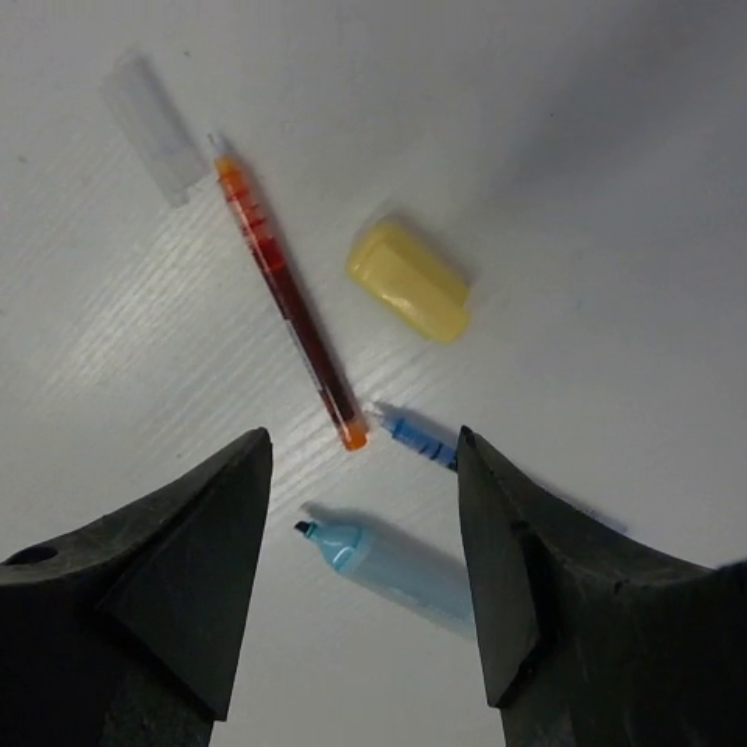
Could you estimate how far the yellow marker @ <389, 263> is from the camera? 8 inches.
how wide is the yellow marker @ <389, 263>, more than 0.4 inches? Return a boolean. True
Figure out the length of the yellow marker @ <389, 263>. 2 inches.
